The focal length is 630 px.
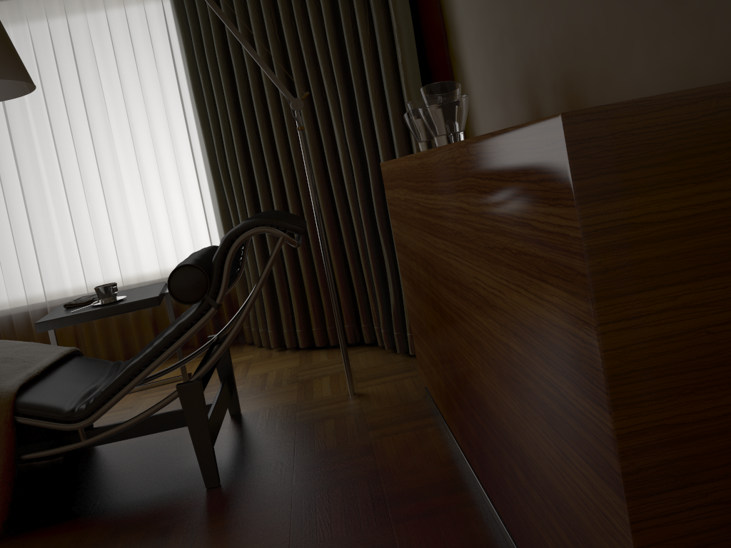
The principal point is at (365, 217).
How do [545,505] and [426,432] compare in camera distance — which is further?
[426,432]

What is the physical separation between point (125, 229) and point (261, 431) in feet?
6.04

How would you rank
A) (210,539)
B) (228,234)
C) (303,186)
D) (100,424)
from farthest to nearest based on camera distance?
(303,186) → (100,424) → (228,234) → (210,539)

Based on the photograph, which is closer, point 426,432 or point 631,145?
point 631,145

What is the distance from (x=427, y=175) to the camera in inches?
57.2

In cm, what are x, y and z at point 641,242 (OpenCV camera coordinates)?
(29, 3, 67)

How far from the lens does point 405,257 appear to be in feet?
7.00

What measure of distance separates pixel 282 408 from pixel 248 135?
1.47m

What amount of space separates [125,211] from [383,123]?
1759mm

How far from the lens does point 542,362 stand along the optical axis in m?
0.88

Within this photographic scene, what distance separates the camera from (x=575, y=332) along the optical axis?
0.73 metres

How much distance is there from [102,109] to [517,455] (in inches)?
129

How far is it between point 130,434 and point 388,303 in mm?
1277

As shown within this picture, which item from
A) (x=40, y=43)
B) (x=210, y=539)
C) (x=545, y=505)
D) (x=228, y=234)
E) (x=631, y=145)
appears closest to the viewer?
(x=631, y=145)

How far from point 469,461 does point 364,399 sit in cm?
78

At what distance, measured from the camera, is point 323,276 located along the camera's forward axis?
128 inches

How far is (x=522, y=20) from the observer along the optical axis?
187 cm

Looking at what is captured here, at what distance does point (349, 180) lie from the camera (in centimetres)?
304

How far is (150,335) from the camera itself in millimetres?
3725

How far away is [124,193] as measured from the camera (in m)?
3.67

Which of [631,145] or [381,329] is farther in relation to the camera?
[381,329]

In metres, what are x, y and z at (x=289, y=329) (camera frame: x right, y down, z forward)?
(-0.41, 0.60, 3.39)

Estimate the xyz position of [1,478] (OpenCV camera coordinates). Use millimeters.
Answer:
(-1082, 776, 1872)
